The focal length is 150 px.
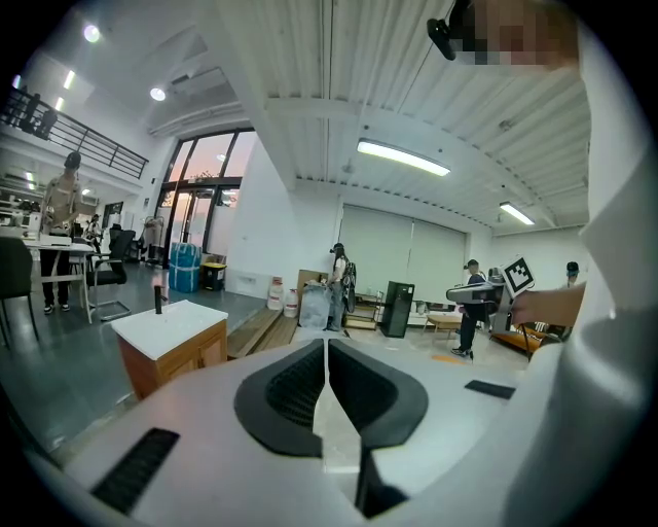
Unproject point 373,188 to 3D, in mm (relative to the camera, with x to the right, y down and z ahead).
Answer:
(1040, -1680, 3121)

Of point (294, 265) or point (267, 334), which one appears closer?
point (267, 334)

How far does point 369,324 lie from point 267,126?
360.5 cm

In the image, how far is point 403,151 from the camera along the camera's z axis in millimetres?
1395

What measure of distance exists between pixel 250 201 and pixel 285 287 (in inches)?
83.20

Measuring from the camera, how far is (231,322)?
1.78 m

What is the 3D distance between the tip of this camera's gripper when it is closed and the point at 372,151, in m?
2.02

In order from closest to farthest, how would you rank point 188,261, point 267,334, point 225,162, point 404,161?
point 404,161
point 267,334
point 188,261
point 225,162

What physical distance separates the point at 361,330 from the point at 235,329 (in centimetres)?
223.2

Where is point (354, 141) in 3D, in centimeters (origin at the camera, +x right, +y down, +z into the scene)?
(38.1, -169.3, 177.1)

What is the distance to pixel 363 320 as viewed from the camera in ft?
10.02

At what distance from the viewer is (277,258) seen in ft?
10.48

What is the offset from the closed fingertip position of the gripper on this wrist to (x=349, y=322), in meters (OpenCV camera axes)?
(0.443, 1.083, 2.837)

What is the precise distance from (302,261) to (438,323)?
299.0 cm

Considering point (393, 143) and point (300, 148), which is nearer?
point (393, 143)

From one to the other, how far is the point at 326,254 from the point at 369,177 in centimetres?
176.4

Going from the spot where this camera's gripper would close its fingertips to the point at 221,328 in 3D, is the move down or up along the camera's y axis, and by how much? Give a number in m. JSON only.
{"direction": "down", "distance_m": 0.370}

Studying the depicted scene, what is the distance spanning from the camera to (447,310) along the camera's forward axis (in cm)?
356.3

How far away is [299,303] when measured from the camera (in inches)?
120.05

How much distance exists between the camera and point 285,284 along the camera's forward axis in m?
3.20

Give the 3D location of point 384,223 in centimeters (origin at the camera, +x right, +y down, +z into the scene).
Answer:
(133.6, -96.2, 340.2)

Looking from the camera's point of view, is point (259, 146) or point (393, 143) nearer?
point (393, 143)

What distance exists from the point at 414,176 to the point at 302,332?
3.34 metres

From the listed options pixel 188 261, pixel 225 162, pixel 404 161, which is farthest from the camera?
pixel 225 162

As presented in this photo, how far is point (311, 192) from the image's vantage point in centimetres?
319.7

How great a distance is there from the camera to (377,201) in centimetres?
322.7

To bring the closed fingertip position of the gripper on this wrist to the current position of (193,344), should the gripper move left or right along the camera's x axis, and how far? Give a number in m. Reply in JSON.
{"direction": "left", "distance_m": 0.697}
